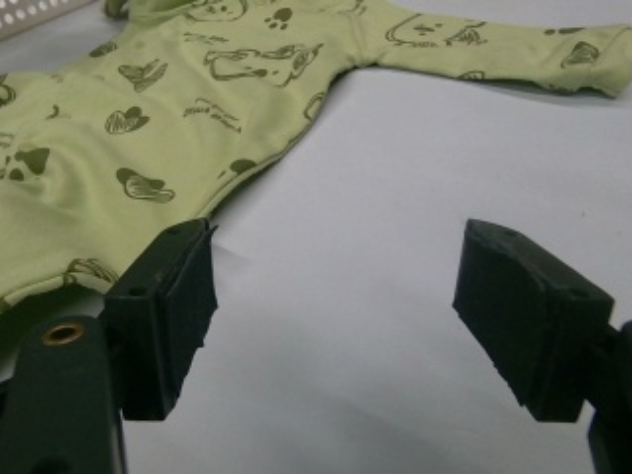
Question: If I'm looking through this camera, how far away is point (289, 431) in inches?
Answer: Looks like 5.0 inches.

Question: If I'm looking through this camera, how far away is point (24, 62) in inches?
Answer: Looks like 15.0 inches.

Question: If I'm looking through this camera, how far away is point (439, 174) in inches?
Answer: Looks like 8.2 inches.

Question: If I'm looking through this camera, how far away is point (119, 358) in inches?
Answer: Looks like 2.7 inches.

Question: If I'm looking through this camera, how far away is point (360, 338) in inches?
Answer: Looks like 5.8 inches.

Question: If I'm looking through this camera, how far away is point (228, 111) in inches?
Answer: Looks like 10.3 inches.

Question: How far apart, point to point, are point (439, 174) and point (186, 194) in inches?
Answer: Estimated: 4.9 inches.

